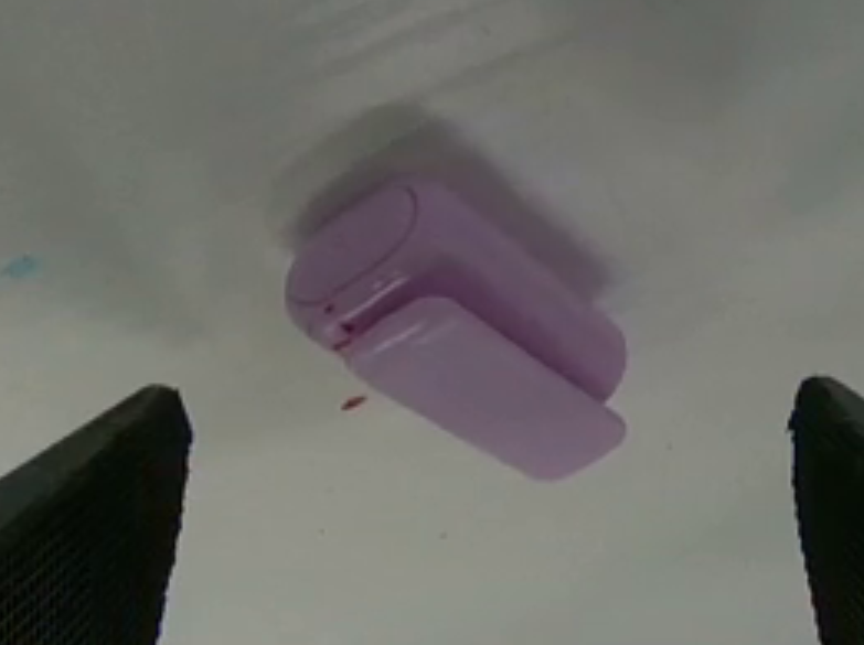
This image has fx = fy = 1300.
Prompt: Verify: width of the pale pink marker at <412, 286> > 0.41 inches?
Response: yep

